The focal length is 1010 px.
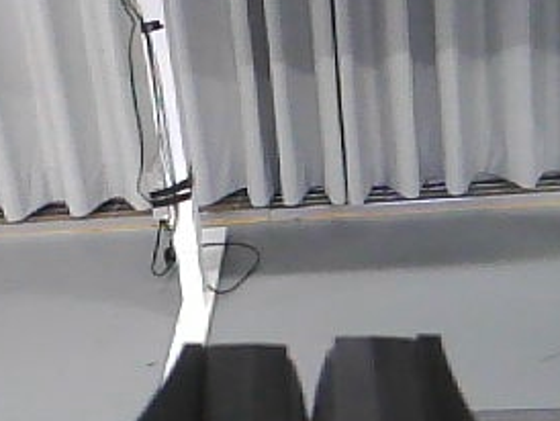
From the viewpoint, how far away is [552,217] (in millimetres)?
2245

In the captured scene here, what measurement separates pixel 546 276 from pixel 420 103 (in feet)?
1.68

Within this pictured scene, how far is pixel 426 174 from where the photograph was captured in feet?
7.75

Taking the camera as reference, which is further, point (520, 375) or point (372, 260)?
point (372, 260)

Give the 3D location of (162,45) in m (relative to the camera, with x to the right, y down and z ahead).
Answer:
(-0.203, -0.287, 1.743)

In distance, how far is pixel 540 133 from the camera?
7.596 feet

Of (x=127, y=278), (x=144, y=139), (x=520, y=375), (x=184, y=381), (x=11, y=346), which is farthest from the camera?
(x=144, y=139)

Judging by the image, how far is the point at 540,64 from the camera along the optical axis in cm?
224.6

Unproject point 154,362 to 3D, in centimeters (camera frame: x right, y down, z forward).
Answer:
(-22.4, 27.3, 183.3)

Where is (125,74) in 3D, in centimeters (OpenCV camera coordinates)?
(-35.1, -31.1, 229.4)

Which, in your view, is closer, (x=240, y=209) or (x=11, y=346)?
(x=11, y=346)

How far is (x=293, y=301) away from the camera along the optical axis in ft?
6.64

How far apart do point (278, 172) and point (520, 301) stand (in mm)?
676

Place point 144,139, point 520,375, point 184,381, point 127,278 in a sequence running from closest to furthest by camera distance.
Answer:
point 184,381 → point 520,375 → point 127,278 → point 144,139

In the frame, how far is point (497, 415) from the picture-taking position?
63.84 inches

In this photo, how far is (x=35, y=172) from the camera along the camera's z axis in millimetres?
2427

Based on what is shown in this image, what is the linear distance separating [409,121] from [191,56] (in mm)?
517

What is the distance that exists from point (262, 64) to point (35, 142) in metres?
0.59

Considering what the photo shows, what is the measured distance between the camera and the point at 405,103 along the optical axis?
2.25 metres

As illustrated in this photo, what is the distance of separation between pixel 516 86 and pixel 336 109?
408 millimetres

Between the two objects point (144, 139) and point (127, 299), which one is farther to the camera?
point (144, 139)

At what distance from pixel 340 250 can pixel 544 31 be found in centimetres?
66.9

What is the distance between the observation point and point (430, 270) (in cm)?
207.2
